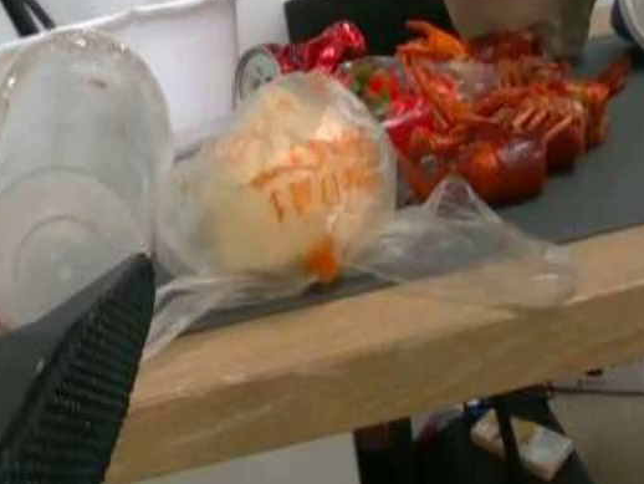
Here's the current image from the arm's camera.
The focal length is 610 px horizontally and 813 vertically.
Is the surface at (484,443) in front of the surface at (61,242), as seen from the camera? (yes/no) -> No.
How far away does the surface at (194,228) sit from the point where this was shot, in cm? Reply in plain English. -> The z-distance from the camera to the surface at (194,228) is 22.4 cm.
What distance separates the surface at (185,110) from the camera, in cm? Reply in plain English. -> The range from the camera to the surface at (185,110) is 48.7 cm.
